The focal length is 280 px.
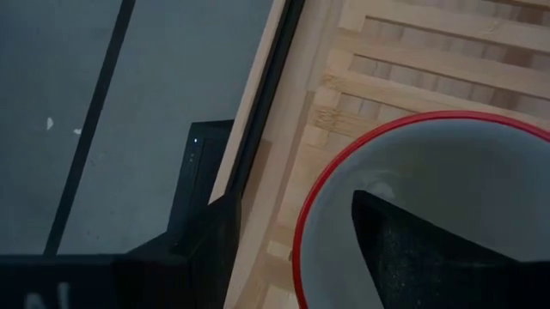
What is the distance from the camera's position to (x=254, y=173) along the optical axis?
1.121 ft

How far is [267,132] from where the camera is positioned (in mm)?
341

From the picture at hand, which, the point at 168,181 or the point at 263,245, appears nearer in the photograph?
the point at 263,245

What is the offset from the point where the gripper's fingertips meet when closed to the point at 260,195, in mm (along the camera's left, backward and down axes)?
(30, -231, 27)

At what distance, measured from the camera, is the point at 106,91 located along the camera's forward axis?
1280mm

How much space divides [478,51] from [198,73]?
3.888 ft

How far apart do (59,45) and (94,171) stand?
0.654 m

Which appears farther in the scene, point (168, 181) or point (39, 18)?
point (39, 18)

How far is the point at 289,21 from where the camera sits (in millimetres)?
337

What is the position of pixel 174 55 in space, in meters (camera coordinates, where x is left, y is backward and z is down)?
(0.457, -1.235, -0.456)

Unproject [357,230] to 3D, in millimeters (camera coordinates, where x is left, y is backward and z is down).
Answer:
(-29, -102, 27)

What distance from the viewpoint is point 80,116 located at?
1.296 meters

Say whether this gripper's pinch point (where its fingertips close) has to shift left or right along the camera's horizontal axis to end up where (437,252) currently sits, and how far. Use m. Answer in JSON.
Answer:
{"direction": "right", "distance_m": 0.026}

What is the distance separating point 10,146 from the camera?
135.1 cm

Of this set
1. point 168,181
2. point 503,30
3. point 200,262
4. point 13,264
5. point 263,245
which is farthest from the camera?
point 168,181

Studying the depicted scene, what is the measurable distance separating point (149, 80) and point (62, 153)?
1.803 ft

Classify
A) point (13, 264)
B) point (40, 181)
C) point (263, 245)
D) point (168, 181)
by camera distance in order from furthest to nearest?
point (40, 181), point (168, 181), point (263, 245), point (13, 264)

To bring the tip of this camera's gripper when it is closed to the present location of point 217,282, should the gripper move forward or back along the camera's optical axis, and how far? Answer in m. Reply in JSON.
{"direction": "back", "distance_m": 0.033}

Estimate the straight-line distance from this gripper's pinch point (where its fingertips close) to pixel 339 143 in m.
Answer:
0.076

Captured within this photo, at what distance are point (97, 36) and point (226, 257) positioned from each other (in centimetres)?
160.2

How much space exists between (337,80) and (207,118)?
1070 millimetres

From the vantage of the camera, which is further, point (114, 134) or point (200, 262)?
point (114, 134)

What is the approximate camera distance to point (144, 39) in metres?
1.264

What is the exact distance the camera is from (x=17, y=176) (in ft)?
4.380

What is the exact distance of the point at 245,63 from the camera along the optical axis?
117.9 centimetres

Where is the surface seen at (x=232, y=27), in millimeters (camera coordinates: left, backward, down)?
(194, -1200, -562)

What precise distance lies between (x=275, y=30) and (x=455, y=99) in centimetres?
23.9
